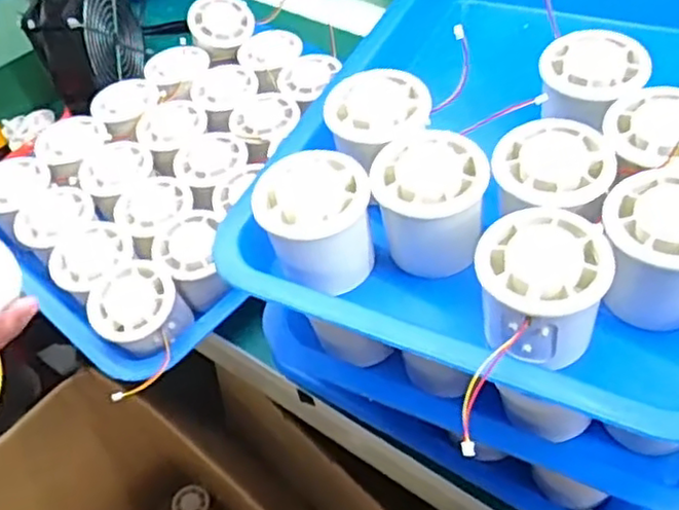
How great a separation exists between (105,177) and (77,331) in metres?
0.13

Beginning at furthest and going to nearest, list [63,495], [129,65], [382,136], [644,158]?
[63,495] > [129,65] > [382,136] > [644,158]

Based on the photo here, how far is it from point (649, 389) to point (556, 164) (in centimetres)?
11.2

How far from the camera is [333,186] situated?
0.34 m

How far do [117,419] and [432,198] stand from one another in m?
0.79

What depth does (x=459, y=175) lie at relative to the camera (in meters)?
0.34

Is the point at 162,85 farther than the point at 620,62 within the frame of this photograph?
Yes

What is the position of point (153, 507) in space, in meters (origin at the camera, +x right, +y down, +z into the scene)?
(-0.297, 0.404, 1.143)

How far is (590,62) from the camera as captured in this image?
37.1 centimetres

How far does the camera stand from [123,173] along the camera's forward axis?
0.55 meters

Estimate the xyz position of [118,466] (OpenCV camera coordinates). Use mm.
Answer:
(-318, 305, 1034)

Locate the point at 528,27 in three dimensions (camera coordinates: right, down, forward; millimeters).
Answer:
(134, -161, 487)

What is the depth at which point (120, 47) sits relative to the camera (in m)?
0.68

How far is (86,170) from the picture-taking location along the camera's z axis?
554mm

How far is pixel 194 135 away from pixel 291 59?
0.12 m

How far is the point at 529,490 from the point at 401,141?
0.21 metres

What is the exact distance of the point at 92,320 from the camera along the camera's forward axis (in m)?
0.47

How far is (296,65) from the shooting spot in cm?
60.8

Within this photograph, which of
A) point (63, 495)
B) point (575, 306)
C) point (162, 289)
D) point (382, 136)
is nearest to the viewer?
point (575, 306)

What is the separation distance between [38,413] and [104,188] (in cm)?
48.5

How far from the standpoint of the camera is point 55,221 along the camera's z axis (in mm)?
531

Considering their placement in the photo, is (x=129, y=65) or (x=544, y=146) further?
(x=129, y=65)

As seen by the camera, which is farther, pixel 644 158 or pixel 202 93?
pixel 202 93
